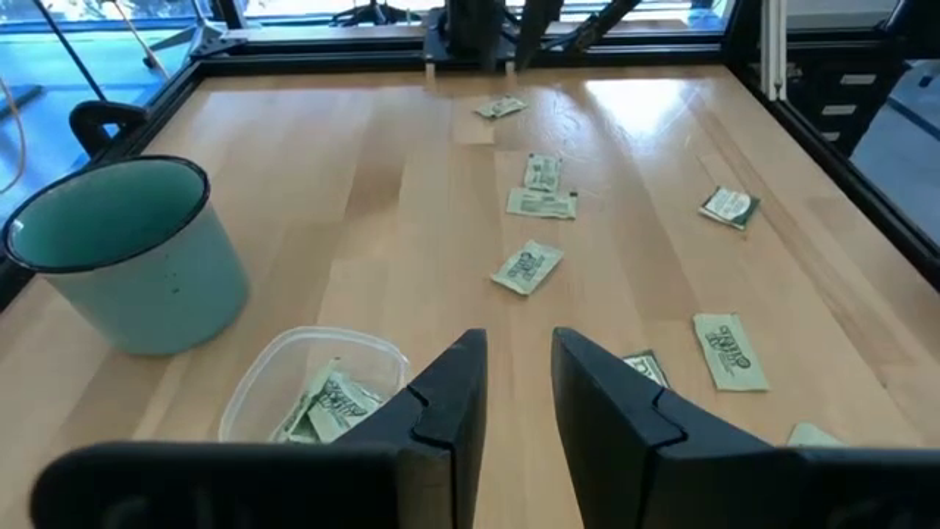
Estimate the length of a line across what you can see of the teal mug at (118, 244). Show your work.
Actual span ≈ 13.2 cm
Endpoints: (88, 169), (161, 353)
Span in the image = sqrt((161 - 88)^2 + (353 - 169)^2) = 198 px
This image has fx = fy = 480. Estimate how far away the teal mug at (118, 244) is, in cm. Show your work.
Depth = focal length * actual span / span in the image = 480 * 13.2 / 198 = 32.0 cm
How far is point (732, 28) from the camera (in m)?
0.61
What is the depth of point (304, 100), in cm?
59.3
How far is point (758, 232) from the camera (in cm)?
40.3
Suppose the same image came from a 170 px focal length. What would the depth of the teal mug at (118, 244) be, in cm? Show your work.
Depth = focal length * actual span / span in the image = 170 * 13.2 / 198 = 11.3 cm
